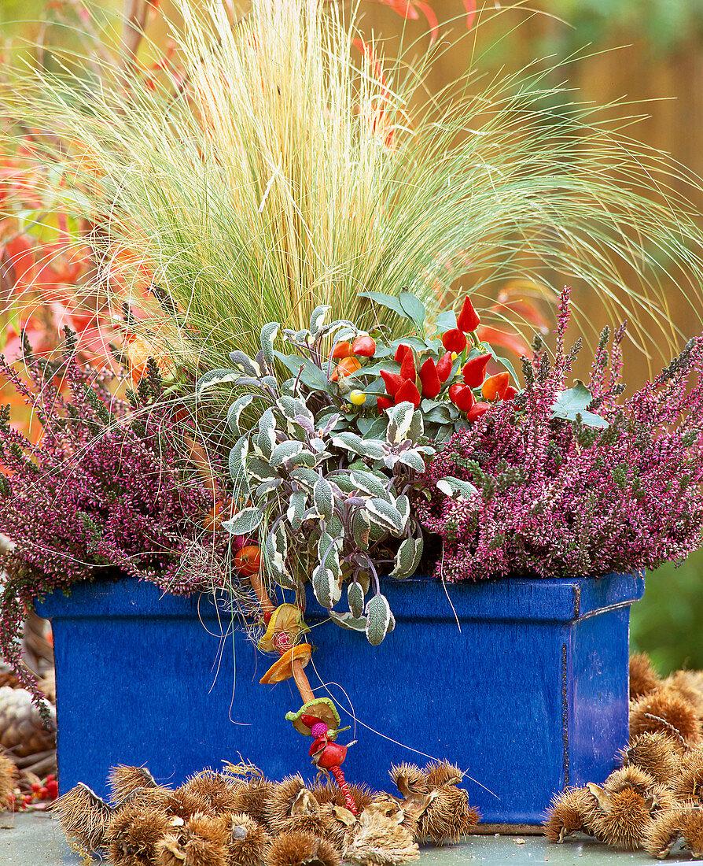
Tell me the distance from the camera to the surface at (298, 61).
~114.9cm
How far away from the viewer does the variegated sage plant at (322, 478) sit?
~95.8cm
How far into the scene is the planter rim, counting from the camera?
~100.8cm
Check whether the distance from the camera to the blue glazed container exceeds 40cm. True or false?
true
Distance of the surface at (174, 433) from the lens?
~108.4cm
